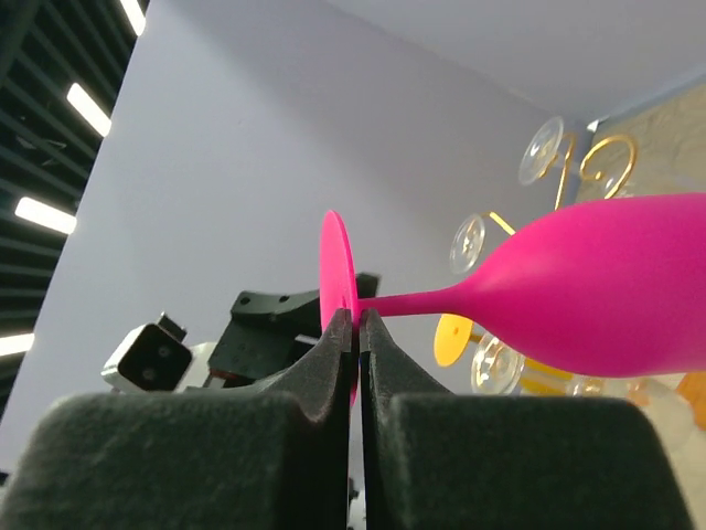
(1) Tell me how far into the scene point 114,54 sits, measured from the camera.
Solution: about 100.8 inches
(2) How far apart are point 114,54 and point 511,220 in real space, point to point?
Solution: about 106.5 inches
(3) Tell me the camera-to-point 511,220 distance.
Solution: about 36.3 inches
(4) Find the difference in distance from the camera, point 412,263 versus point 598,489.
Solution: about 33.4 inches
